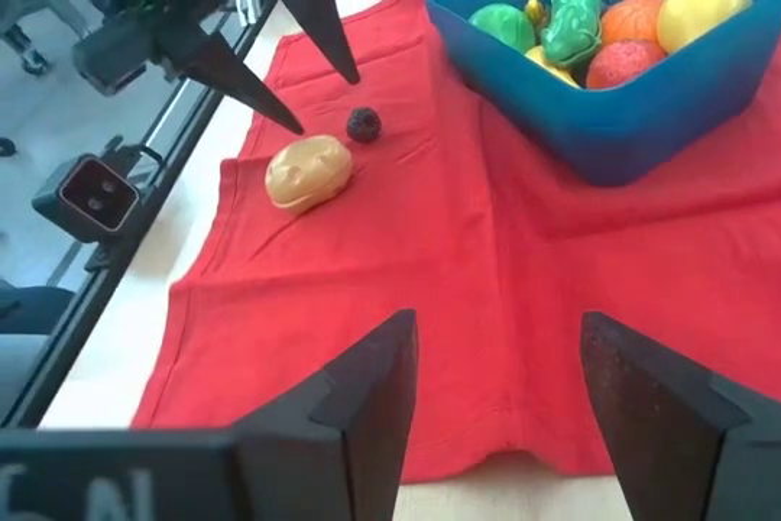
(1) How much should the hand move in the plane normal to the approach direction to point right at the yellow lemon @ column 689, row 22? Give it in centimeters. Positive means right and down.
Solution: (10.1, -8.5)
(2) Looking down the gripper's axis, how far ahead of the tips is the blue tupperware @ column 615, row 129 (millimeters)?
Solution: 120
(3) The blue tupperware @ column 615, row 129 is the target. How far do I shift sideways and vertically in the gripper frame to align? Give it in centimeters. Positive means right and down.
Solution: (5.8, -3.7)
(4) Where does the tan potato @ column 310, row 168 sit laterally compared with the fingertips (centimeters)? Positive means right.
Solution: -10.4
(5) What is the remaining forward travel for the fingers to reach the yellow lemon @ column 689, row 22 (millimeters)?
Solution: 157
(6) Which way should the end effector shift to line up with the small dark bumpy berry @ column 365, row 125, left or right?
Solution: left
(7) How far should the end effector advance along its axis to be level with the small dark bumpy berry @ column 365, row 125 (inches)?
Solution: 9.6
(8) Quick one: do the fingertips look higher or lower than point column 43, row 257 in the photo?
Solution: lower
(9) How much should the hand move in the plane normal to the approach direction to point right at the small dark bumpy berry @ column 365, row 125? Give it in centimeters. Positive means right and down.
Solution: (-7.8, -2.9)
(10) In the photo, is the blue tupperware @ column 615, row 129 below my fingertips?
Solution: no
